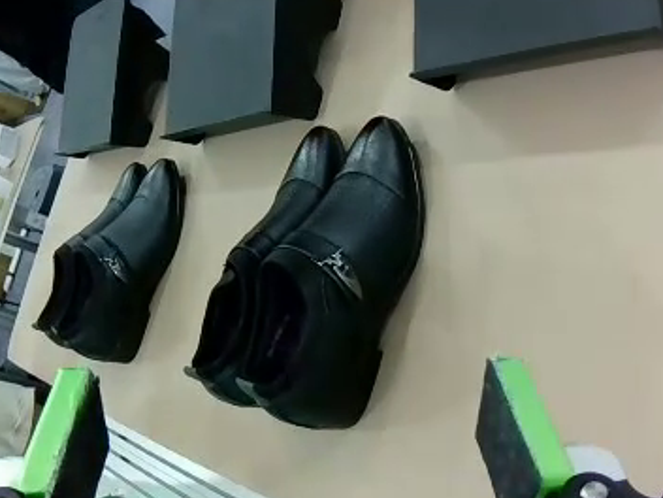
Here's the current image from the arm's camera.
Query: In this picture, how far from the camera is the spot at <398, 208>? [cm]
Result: 55.5 centimeters.
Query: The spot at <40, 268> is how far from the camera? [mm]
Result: 1155 millimeters.
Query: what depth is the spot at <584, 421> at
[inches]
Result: 16.3 inches.
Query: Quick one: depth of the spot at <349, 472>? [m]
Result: 0.537 meters.
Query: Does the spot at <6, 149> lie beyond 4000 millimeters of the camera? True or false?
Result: False.
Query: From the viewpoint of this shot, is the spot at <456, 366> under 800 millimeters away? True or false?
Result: True.
